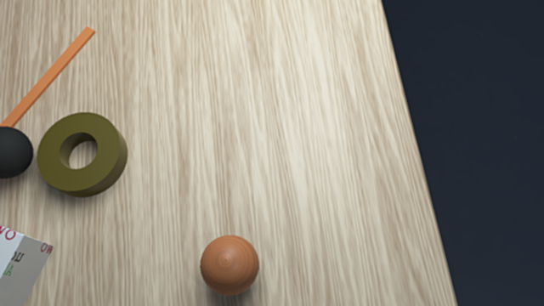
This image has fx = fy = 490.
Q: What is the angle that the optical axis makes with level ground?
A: 69°
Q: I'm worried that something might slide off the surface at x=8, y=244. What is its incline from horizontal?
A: 0°
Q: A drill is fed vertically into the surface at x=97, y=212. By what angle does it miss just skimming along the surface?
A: 90°
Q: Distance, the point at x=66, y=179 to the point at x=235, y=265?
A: 0.16 meters
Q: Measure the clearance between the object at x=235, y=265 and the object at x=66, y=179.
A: 0.10 meters
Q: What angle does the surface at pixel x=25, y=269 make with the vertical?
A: 0°
